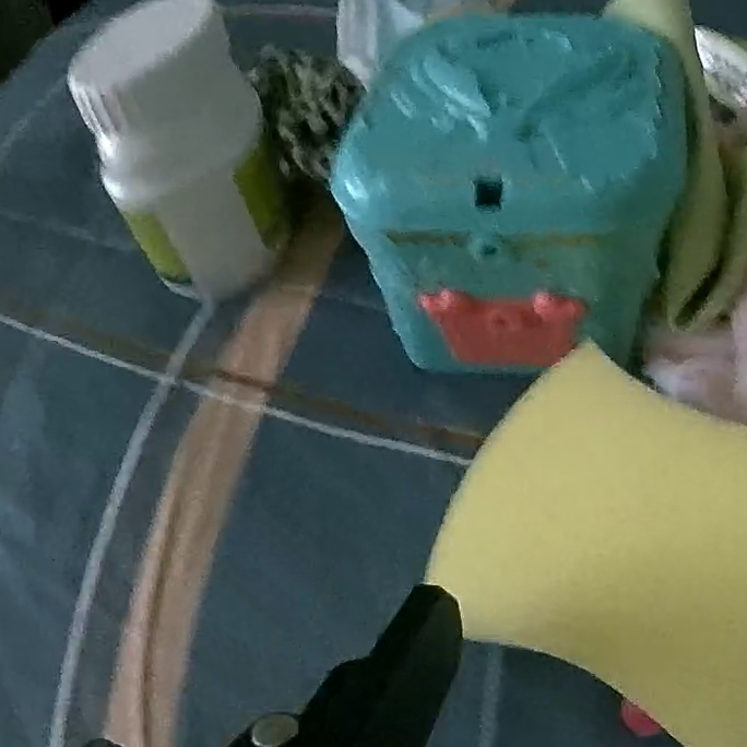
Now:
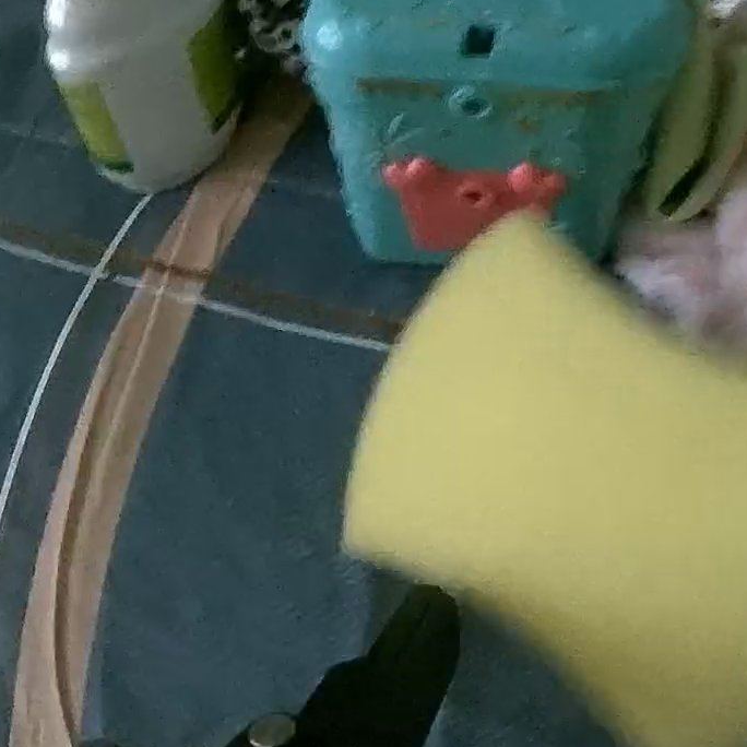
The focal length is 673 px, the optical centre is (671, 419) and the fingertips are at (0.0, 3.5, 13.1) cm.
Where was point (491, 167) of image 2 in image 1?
[515, 297]
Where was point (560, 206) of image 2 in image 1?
[583, 326]
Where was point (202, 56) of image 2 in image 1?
[248, 182]
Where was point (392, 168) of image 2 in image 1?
[426, 298]
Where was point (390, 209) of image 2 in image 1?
[429, 330]
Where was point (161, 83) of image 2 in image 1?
[212, 210]
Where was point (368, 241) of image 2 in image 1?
[413, 356]
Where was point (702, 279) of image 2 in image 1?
[721, 382]
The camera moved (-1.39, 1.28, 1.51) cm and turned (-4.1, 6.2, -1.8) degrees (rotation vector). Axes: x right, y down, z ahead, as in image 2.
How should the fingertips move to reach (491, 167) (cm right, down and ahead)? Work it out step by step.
Match in image 1: (515, 297)
Lens distortion: too large to triangulate
Estimated depth: about 13.5 cm
Right of the camera: about -3.9 cm
Down from the camera: about -5.5 cm
From the fingertips = (right, down, depth) - fingertips = (-3.9, -5.5, 13.5) - (0.0, 3.5, 13.1) = (-3.9, -9.0, 0.4) cm
Is that point where the fingertips would close? no
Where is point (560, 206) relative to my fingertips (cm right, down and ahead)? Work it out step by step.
Match in image 1: (583, 326)
Lens distortion: too large to triangulate
Estimated depth: about 15.1 cm
Right of the camera: about -2.6 cm
Down from the camera: about -5.0 cm
From the fingertips = (right, down, depth) - fingertips = (-2.6, -5.0, 15.1) - (0.0, 3.5, 13.1) = (-2.6, -8.5, 2.0) cm
Is that point where the fingertips would close? no
